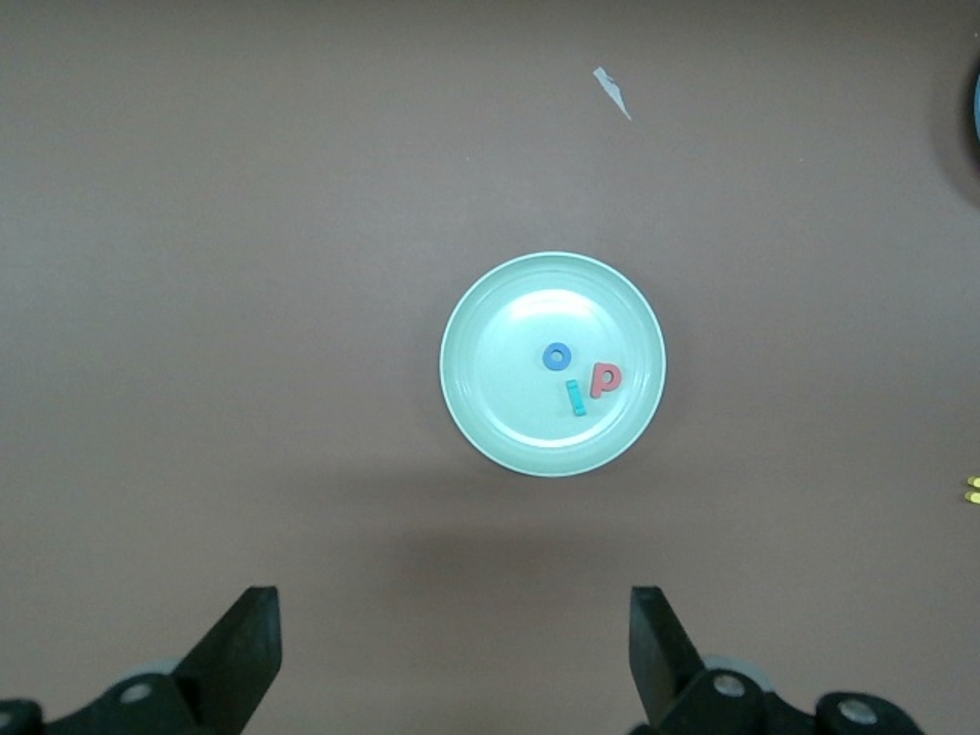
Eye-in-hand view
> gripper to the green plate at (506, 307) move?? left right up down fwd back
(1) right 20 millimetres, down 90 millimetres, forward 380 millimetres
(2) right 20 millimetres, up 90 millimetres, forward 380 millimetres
2
